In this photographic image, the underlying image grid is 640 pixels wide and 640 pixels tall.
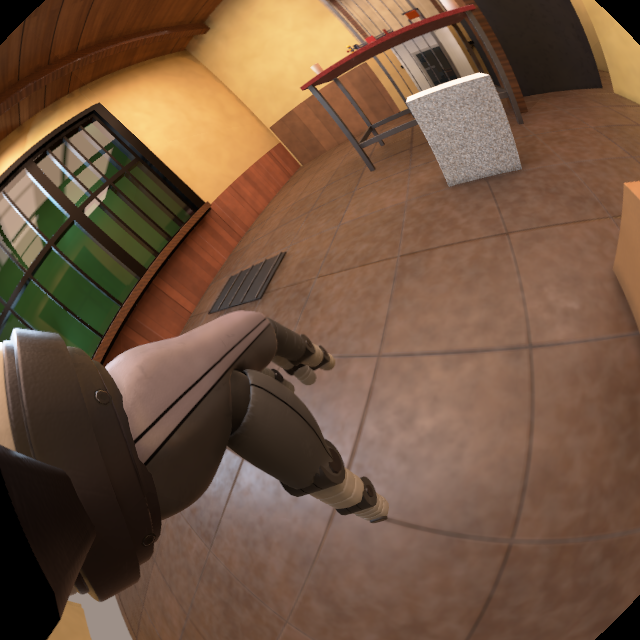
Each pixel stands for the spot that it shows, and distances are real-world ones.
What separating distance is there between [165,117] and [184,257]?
1866 mm

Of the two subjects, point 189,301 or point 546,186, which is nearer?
point 546,186

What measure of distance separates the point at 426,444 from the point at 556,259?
0.588 meters

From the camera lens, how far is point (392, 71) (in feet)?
5.578

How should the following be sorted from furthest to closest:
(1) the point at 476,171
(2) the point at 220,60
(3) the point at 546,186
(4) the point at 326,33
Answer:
(2) the point at 220,60
(4) the point at 326,33
(1) the point at 476,171
(3) the point at 546,186

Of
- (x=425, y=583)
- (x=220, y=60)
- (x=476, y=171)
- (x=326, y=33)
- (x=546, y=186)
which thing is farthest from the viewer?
(x=220, y=60)

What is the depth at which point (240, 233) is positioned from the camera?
2.738 meters

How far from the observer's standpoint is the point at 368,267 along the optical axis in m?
0.942

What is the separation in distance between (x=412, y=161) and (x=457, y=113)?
2.281ft

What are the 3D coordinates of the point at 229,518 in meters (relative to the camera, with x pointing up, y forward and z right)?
(-0.652, 0.619, -0.297)

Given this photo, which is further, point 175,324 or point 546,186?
point 175,324

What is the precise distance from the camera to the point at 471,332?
0.540m

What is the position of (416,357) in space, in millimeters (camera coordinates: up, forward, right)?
(-94, 604, 243)

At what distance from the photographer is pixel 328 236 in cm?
131.8

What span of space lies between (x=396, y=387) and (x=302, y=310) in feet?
1.851

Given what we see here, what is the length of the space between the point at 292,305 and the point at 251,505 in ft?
2.674

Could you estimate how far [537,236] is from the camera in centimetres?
52.7

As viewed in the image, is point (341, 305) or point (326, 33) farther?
point (326, 33)

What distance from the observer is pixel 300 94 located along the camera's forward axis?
8.255ft

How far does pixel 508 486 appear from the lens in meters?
0.302

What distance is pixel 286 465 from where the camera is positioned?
0.245ft

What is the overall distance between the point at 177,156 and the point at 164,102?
3.069 feet

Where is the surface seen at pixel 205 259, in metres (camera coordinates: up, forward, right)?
(0.623, 2.388, -1.180)
